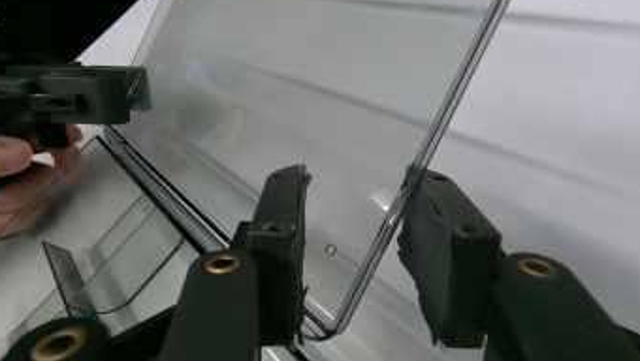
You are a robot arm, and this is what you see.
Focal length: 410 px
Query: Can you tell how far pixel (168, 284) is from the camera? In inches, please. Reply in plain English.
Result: The distance from the camera to pixel (168, 284) is 7.6 inches.
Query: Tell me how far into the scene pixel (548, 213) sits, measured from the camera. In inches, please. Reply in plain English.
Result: The depth at pixel (548, 213) is 5.3 inches.
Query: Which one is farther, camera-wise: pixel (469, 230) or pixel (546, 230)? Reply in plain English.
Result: Measured from the camera, the farther of pixel (469, 230) and pixel (546, 230) is pixel (546, 230).
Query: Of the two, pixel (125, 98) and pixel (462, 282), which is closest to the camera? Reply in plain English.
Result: From the camera's viewpoint, the closer of pixel (125, 98) and pixel (462, 282) is pixel (462, 282).
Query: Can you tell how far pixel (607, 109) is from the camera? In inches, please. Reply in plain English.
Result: The distance between the lens and pixel (607, 109) is 5.7 inches.
